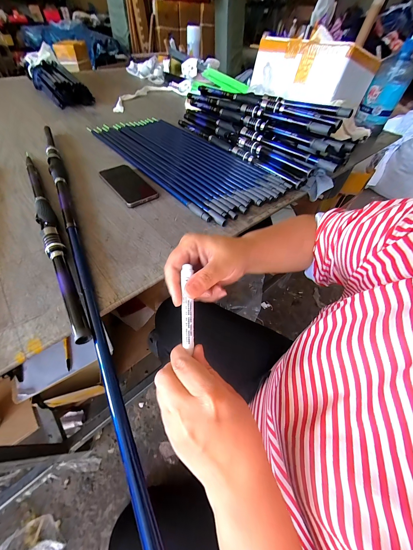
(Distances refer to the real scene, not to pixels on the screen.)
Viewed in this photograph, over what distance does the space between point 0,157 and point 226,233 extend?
64.7 cm

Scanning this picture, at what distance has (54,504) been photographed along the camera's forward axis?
72.7 cm

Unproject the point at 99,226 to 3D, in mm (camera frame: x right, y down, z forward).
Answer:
(-209, -95, 408)

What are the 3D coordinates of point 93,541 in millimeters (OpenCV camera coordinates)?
(-370, 872, 684)

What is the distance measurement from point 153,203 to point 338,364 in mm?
431

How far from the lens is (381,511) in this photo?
142 millimetres

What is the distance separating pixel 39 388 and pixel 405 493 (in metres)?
0.887

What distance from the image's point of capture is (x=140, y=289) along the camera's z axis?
1.063ft

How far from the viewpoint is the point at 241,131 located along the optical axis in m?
0.622

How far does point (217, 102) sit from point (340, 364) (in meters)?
0.828

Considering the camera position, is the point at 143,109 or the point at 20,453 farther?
the point at 143,109

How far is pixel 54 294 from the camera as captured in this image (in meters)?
0.312

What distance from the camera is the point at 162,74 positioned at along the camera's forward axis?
115.9 centimetres

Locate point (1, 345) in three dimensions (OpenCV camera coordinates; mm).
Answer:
(-259, 89, 265)

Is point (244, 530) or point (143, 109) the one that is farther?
point (143, 109)

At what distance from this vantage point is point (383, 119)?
733mm

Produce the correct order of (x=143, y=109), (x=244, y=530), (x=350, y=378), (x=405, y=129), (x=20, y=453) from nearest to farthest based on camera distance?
(x=244, y=530) → (x=350, y=378) → (x=20, y=453) → (x=143, y=109) → (x=405, y=129)

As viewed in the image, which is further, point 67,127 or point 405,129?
point 405,129

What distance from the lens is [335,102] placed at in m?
0.604

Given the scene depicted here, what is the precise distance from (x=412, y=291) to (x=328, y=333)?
0.086 metres

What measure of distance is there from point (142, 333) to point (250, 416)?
2.740 feet

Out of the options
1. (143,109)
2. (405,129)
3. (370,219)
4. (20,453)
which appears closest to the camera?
(370,219)

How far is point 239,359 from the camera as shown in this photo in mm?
448
